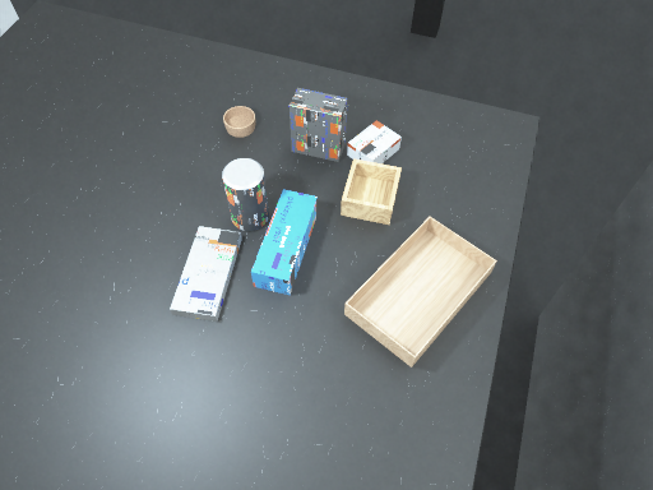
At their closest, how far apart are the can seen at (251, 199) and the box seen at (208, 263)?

15 mm.

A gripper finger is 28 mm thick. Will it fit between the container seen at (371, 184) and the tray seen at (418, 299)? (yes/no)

Yes.

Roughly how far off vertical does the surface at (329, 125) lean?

0 degrees.

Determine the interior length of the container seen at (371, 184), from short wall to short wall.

83 mm.

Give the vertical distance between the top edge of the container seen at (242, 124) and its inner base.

20 mm.

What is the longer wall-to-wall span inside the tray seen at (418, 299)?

217 mm.

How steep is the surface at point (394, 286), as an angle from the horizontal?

0 degrees.

